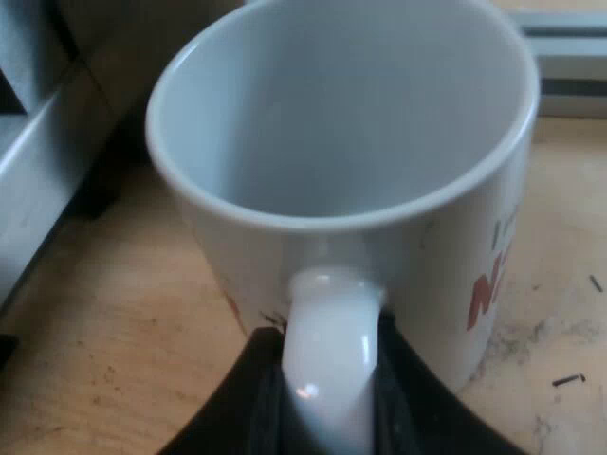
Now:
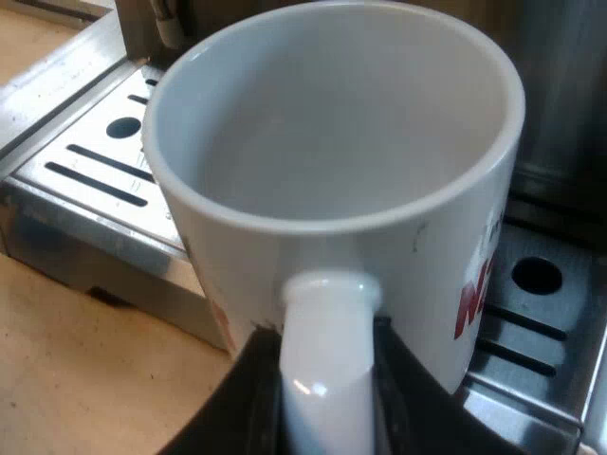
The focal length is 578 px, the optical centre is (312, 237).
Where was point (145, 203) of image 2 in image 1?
out of view
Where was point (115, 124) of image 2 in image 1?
out of view
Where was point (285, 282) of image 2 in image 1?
moved
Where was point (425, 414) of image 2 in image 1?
on the gripper
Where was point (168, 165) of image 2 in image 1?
moved
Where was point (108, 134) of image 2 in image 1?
out of view
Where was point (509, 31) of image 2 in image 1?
out of view
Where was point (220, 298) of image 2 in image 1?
moved
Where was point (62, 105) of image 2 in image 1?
out of view
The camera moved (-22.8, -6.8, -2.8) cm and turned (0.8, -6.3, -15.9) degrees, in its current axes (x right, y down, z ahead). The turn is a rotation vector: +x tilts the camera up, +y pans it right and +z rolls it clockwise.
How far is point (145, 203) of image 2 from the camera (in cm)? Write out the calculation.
In image 1: out of view, so can't triangulate
Depth ≈ 28.3 cm
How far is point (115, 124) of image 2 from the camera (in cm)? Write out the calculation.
In image 1: out of view, so can't triangulate
Depth ≈ 32.6 cm
